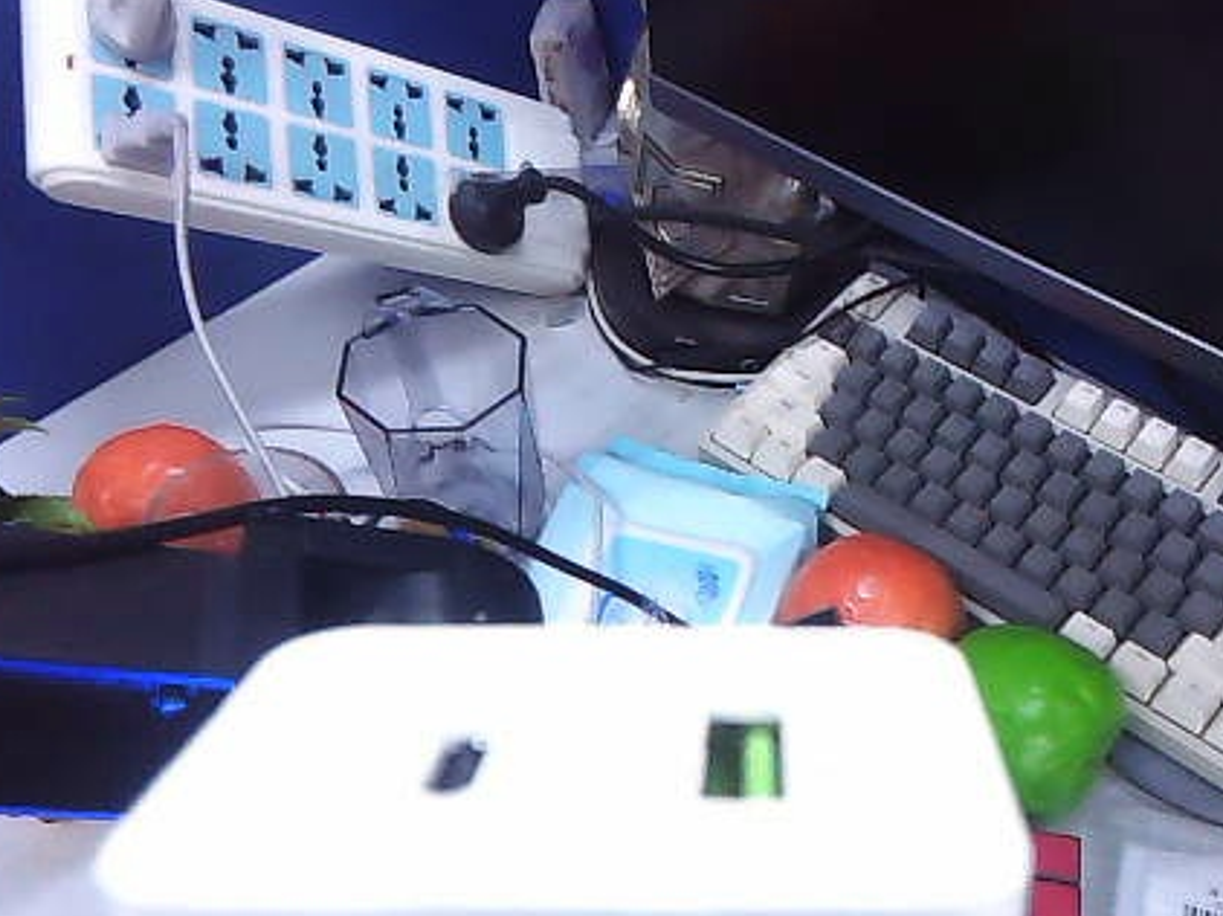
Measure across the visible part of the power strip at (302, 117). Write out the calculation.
Physical size ≈ 10.3 cm
Opposite edges: (279, 241), (319, 33)
Apparent size = √((319 - 279)² + (241 - 33)²) = 212 px
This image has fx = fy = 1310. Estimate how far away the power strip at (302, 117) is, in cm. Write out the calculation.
Distance = focal length · physical size / apparent size = 1310 · 10.3 / 212 = 63.6 cm
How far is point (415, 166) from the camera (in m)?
0.66
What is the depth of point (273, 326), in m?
0.73
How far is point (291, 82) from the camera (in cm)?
61.4
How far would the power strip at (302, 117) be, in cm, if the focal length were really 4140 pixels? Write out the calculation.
Distance = focal length · physical size / apparent size = 4140 · 10.3 / 212 = 201.1 cm
